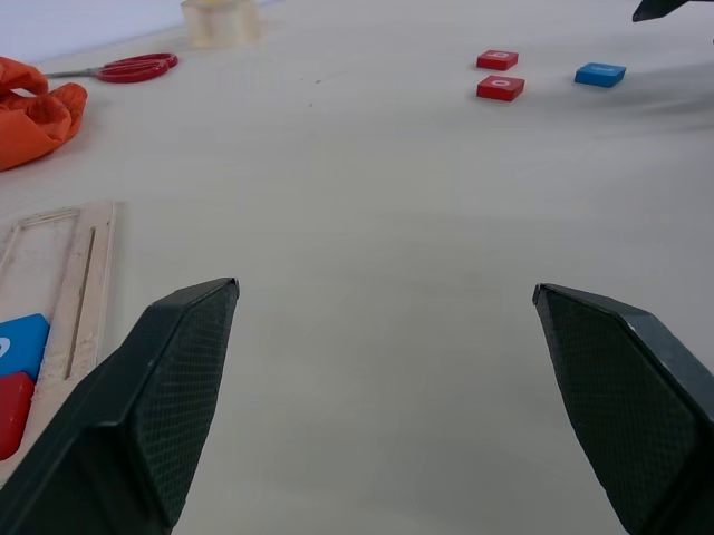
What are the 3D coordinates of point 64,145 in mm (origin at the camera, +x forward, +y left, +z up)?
(373, 253, 109)

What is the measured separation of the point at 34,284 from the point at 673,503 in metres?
0.270

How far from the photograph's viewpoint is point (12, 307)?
212 mm

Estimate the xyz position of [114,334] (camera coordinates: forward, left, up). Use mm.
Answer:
(191, 107, -28)

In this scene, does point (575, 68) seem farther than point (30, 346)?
Yes

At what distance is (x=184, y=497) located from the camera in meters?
0.070

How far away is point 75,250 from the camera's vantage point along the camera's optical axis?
245mm

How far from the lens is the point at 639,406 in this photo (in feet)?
0.216

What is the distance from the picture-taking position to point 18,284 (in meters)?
0.226

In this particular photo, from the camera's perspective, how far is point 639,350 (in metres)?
0.067

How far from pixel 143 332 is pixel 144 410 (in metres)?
0.014

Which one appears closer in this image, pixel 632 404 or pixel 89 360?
pixel 632 404

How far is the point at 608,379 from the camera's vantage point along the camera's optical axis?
7.3cm

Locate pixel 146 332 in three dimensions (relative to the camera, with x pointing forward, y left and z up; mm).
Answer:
(68, 33, -10)

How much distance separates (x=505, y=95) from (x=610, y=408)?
331 millimetres

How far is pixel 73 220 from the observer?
27.1 cm

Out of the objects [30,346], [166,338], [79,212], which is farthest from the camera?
[79,212]

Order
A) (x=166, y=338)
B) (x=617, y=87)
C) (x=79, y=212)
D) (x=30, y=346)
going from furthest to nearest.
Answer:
1. (x=617, y=87)
2. (x=79, y=212)
3. (x=30, y=346)
4. (x=166, y=338)

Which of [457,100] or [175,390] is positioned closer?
[175,390]

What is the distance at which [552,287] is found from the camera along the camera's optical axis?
100 mm

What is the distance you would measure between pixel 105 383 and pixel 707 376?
0.085 meters

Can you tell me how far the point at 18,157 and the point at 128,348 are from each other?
36.6 cm
